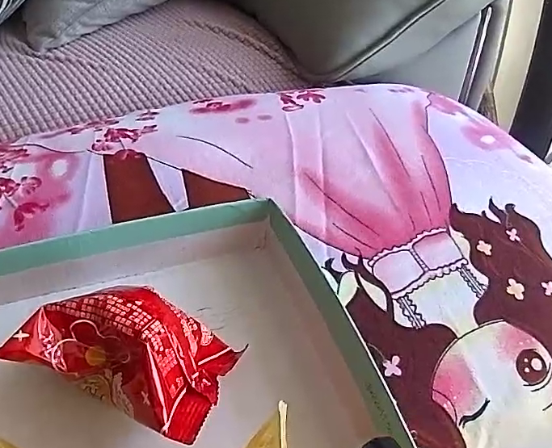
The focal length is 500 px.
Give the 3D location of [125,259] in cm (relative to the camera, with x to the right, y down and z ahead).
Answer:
(-7.1, 1.7, 22.8)

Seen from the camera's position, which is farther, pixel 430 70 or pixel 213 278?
pixel 430 70

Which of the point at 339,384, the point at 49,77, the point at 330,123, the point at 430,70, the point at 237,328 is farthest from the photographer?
the point at 430,70

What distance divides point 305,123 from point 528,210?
0.167 meters

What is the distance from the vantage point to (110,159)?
300 mm

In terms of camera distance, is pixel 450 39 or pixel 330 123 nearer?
pixel 330 123

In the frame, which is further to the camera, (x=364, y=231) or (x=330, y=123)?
(x=330, y=123)

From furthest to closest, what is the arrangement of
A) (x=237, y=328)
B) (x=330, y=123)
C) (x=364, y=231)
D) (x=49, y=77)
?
(x=49, y=77) → (x=330, y=123) → (x=364, y=231) → (x=237, y=328)

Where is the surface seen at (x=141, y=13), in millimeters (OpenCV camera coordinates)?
(-130, -230, 487)

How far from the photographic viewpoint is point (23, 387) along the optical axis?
0.180m

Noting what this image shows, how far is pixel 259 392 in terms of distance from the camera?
193 mm

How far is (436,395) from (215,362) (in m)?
0.102

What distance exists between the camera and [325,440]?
17.9cm

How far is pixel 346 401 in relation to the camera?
0.615 feet

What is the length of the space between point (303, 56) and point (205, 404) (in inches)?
14.45

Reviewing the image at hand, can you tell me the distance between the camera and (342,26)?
42.6cm

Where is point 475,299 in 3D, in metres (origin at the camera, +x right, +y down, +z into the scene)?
(0.106, 0.035, 0.243)

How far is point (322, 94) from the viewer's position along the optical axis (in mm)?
392

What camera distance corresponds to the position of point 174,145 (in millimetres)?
317

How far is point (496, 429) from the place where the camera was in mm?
190

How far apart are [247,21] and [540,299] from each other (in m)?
0.389

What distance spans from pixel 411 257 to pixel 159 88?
0.836ft

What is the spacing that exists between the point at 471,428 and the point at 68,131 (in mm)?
311
